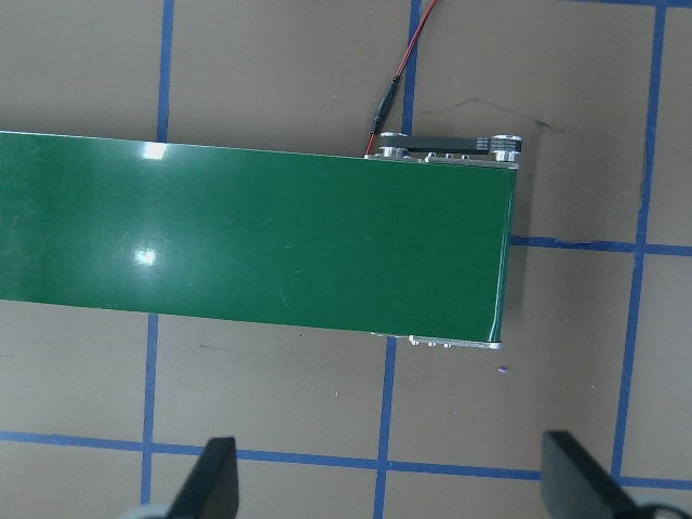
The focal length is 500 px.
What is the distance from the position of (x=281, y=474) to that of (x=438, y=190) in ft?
1.094

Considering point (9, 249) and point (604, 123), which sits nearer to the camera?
point (9, 249)

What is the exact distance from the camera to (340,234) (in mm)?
432

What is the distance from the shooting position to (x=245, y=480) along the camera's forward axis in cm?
52.4

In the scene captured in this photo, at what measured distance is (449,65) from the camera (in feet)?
1.603

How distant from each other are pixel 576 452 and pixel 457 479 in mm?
431

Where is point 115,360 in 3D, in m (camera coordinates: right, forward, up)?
(-0.244, 0.518, -0.106)

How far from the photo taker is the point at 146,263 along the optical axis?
17.24 inches

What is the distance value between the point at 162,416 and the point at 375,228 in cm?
30.3

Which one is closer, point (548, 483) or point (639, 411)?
point (548, 483)

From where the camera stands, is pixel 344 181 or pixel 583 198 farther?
pixel 583 198

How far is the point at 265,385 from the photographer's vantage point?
516 millimetres

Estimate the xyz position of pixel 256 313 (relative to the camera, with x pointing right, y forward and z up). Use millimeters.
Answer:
(-82, 437, -47)

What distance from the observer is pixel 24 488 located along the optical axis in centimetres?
53.1

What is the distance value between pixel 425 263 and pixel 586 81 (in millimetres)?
248

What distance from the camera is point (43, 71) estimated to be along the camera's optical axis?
49.8 centimetres

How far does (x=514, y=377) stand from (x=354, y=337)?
168mm

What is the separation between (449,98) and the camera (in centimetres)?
49.1

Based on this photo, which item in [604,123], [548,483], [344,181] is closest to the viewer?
[548,483]

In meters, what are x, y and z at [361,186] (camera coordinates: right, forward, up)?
(0.010, 0.429, 0.062)

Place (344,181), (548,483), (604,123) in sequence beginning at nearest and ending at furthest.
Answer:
(548,483) → (344,181) → (604,123)

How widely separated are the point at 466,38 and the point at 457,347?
30.6 cm

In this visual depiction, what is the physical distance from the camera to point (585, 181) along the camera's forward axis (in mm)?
494
